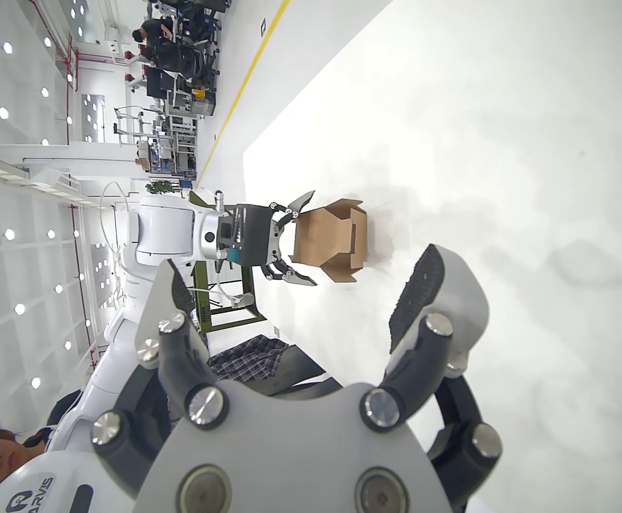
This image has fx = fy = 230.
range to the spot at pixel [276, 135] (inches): 23.3
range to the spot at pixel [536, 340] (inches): 7.2
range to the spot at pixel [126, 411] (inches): 2.5
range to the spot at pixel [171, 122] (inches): 172.8
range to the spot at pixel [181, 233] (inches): 13.1
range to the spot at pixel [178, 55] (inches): 123.7
